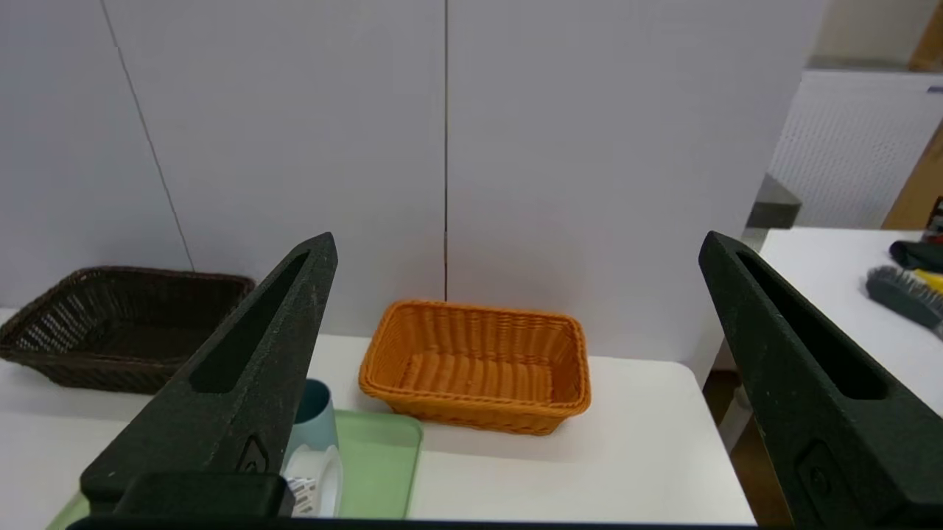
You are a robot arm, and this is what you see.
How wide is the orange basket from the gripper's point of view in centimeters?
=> 18.0 cm
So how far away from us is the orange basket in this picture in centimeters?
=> 73.8 cm
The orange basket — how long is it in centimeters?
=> 29.6 cm
